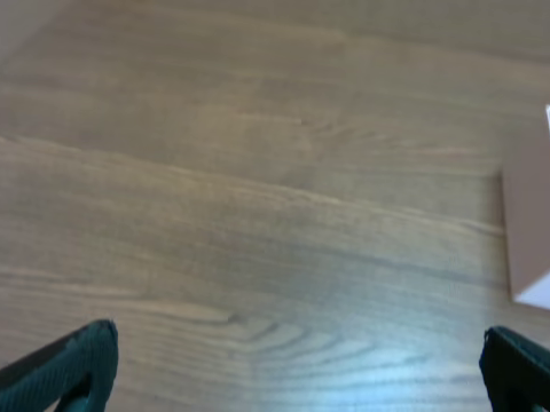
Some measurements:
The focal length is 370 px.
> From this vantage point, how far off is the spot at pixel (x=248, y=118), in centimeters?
51 centimeters
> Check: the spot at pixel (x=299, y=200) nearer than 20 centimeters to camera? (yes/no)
No
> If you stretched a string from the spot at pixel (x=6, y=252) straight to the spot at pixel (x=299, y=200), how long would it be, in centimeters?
31 centimeters
